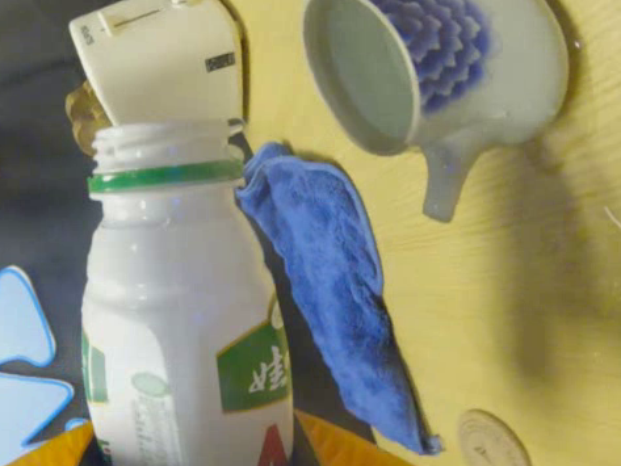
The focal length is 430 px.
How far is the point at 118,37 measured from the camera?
333mm

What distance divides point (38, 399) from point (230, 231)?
1.850 ft

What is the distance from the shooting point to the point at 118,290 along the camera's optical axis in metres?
0.089

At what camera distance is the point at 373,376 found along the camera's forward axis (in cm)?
36.8

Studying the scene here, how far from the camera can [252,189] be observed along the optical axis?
43.6 centimetres

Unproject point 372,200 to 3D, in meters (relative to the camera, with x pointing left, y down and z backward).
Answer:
(-0.047, -0.028, -0.315)

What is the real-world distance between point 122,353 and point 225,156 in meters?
0.059

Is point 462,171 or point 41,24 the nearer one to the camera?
point 462,171

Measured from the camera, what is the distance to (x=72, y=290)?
489mm

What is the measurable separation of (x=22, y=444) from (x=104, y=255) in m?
0.604

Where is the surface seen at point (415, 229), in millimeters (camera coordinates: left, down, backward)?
(-71, -3, -275)

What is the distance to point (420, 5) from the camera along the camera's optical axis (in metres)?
0.088

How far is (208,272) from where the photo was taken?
9.3 cm

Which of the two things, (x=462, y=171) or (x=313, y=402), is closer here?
(x=462, y=171)

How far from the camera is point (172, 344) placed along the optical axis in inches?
3.42

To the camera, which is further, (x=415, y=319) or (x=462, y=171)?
(x=415, y=319)

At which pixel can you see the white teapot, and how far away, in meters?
[431, 67], 0.092 meters

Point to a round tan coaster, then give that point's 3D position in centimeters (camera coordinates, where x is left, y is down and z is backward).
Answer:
[494,450], at (-15.0, 17.3, -25.0)

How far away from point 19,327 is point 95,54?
425mm

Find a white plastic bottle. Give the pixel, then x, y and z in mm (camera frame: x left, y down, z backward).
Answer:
(188, 362), at (26, 34, -88)
